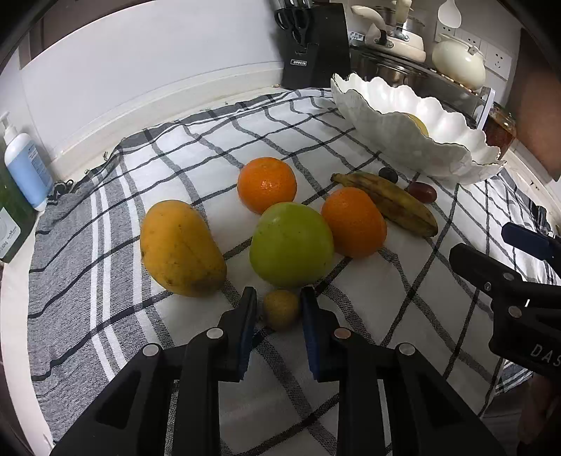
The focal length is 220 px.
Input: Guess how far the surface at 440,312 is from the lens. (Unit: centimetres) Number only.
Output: 11.8
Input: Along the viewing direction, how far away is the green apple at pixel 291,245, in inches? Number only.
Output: 4.1
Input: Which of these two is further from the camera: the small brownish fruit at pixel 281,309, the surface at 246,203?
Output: surface at 246,203
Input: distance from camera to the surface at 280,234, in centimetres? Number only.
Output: 10.6
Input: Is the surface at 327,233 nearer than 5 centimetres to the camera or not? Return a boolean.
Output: False
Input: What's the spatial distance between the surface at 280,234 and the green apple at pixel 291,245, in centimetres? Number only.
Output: 0.7
